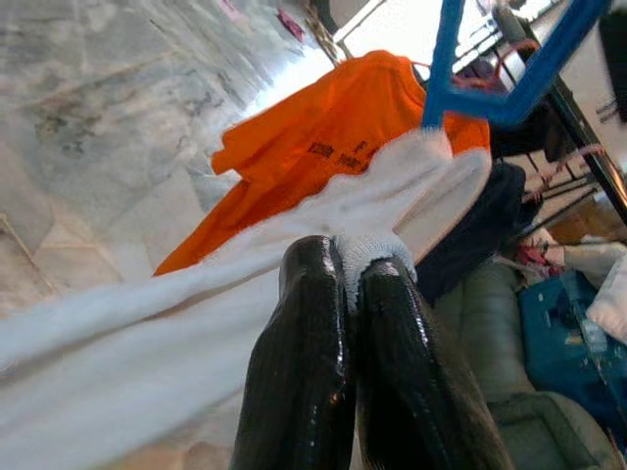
Question: Tell me how far into the scene the spot at pixel (x=381, y=280) sits, measured from the camera. Round it. Spell it out.
Answer: three inches

Question: Tell me how far into the scene the spot at pixel (x=144, y=211) sits, measured from the camera. Round it. Spell it out.
Answer: forty inches

Question: Tell me how far into the scene the spot at pixel (x=50, y=264) sits, measured from the camera. Round it. Spell it out.
Answer: thirty-two inches

Question: Tell me how far into the scene the spot at pixel (x=358, y=248) sits, measured from the camera. Round it. Spell it out.
Answer: three inches

Question: Tell me how far into the scene the spot at pixel (x=324, y=246) sits, measured from the camera. Round it. Spell it out.
Answer: three inches

Question: Tell me how far into the scene the spot at pixel (x=368, y=249) sits, measured from the camera. Round it. Spell it out.
Answer: three inches

Question: What's the camera depth reading for the spot at pixel (x=392, y=93)? Round it. Spell it out.
Answer: twenty-four inches

Question: In three-dimensional space, how far apart are the spot at pixel (x=358, y=248) and the spot at pixel (x=144, y=211)? Round it. Spell it out.
Answer: forty-one inches

